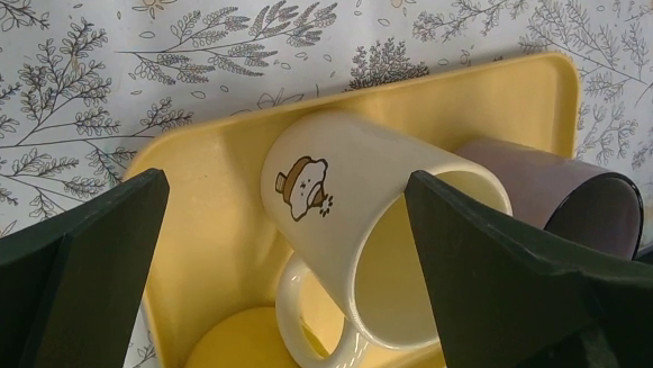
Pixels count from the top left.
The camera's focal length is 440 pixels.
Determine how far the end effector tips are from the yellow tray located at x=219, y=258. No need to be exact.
Distance from the claw tips to the yellow tray located at x=219, y=258 is estimated at 11 centimeters.

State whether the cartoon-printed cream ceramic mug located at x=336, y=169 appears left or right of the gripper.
The cartoon-printed cream ceramic mug located at x=336, y=169 is positioned to the gripper's right.

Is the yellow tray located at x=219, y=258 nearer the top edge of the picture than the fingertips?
No.

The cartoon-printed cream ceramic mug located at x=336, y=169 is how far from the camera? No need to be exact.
The cartoon-printed cream ceramic mug located at x=336, y=169 appears at a camera distance of 18 centimeters.

